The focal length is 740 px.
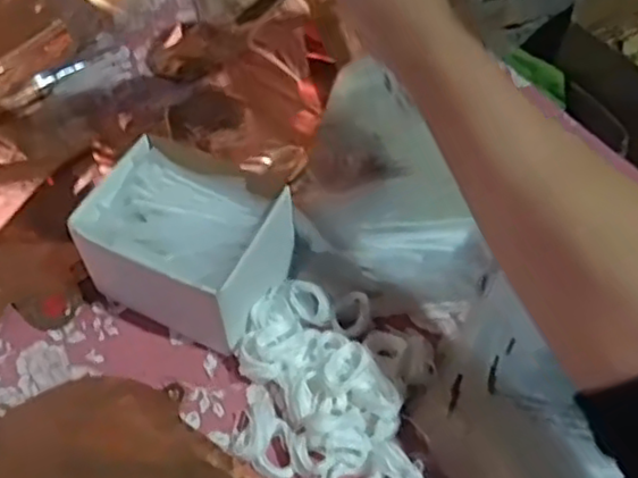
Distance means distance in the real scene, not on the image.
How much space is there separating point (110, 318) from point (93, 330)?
14 millimetres

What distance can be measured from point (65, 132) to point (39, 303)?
0.190 meters

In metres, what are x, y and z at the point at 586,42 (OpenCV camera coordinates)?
(0.426, -0.316, 1.230)

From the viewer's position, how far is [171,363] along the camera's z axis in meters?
0.478

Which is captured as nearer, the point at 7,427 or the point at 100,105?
the point at 7,427

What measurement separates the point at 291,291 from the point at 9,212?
220mm

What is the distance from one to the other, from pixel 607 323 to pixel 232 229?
0.756ft

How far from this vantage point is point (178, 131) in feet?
2.062

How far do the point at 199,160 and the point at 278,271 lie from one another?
92 mm

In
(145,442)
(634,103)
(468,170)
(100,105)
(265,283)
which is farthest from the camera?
(634,103)

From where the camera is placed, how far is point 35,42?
0.678 metres

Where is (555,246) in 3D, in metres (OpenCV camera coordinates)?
(0.104, 0.003, 0.344)

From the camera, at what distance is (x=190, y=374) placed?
0.473 metres

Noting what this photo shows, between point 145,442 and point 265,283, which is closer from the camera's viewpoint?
point 145,442

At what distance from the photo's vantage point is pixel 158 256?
0.463 meters

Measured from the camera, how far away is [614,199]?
13.20 inches

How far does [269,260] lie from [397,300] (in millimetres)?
92

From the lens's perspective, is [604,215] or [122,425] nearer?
[604,215]

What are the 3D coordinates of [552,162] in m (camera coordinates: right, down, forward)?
(0.105, -0.035, 0.348)

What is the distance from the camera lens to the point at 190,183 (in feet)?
1.551

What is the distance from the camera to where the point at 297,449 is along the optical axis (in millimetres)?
422

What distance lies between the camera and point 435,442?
45.0 centimetres

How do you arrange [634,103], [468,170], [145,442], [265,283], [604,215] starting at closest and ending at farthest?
[604,215]
[468,170]
[145,442]
[265,283]
[634,103]
